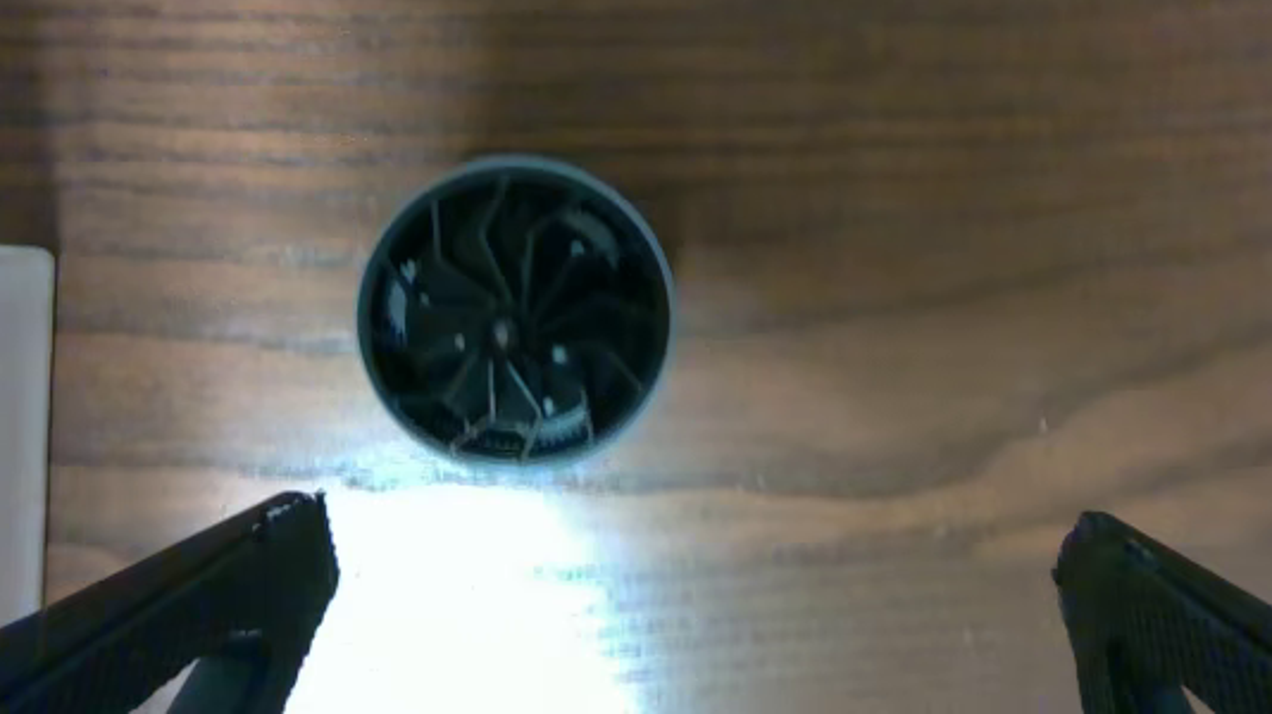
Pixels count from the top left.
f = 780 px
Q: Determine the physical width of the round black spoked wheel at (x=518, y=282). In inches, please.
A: 1.9 inches
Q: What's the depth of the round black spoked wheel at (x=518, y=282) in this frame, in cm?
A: 12.3 centimetres
